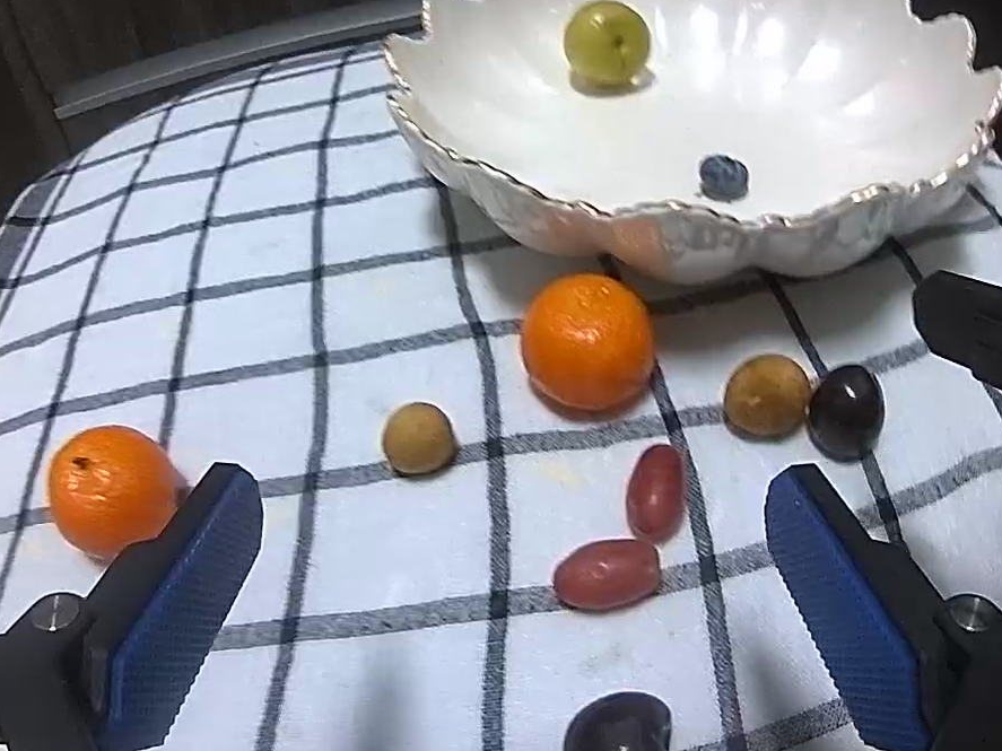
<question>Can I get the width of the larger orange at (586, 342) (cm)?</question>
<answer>4.3 centimeters</answer>
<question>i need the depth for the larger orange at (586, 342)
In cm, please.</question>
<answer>21.3 centimeters</answer>
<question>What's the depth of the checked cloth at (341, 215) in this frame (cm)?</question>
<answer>32.6 centimeters</answer>
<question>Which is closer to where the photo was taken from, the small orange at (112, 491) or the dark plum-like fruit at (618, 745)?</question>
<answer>The dark plum-like fruit</answer>
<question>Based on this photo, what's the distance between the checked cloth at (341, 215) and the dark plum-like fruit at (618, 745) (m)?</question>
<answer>0.261 meters</answer>
